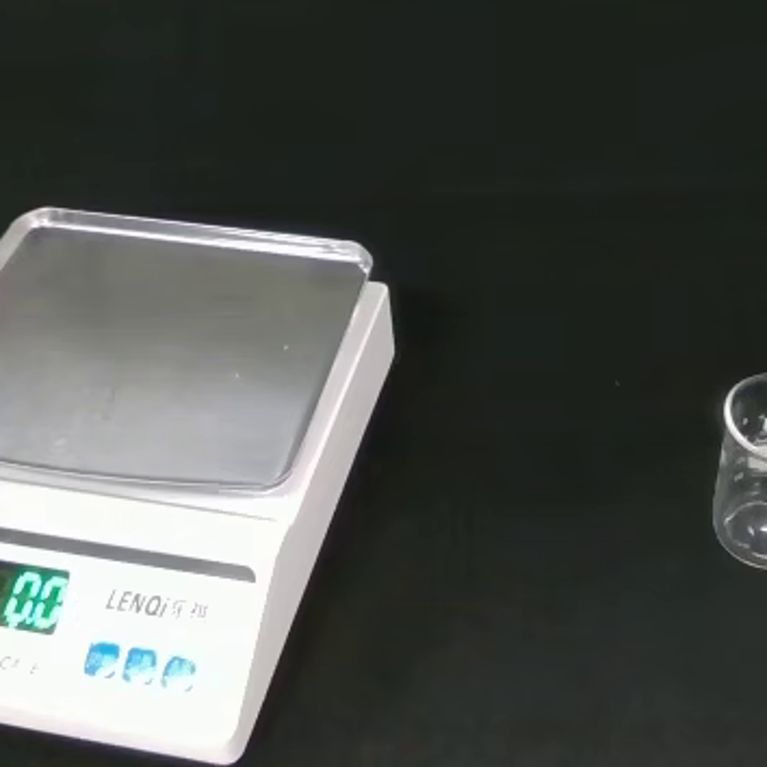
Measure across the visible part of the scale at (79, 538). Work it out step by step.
Actual size ≈ 24.4 cm
Edge pixels: (14, 724), (189, 225)
Apparent size = √((189 − 14)² + (724 − 225)²) = 529 px
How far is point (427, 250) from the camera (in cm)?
76.7
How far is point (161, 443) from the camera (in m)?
0.565
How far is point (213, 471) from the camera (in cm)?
55.7
